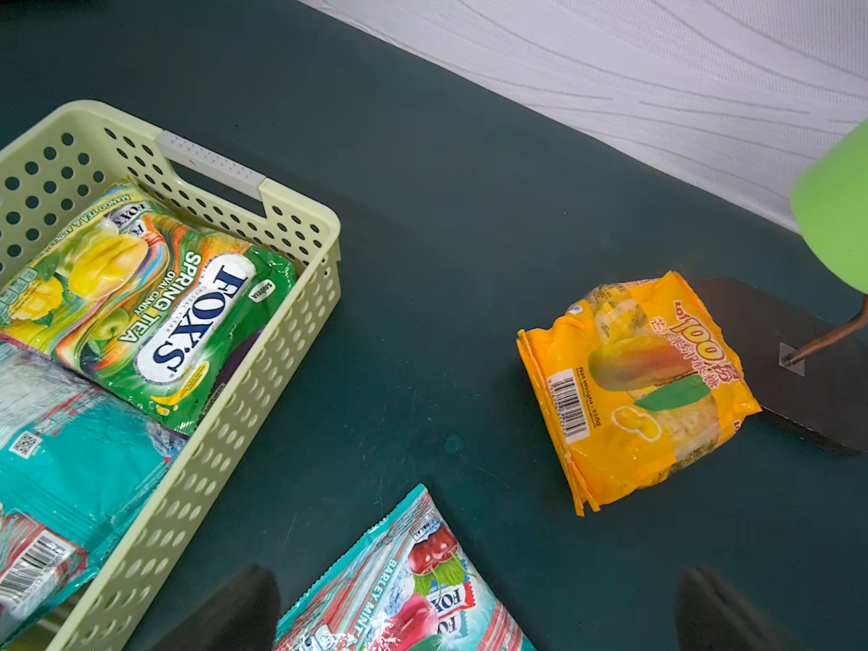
left-right and up-down from the tool axis to the basket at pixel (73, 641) = 18 cm left, then 11 cm down.
forward gripper travel left to the basket = 5 cm.
the yellow bag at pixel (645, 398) side relative to gripper (left/right) = Right.
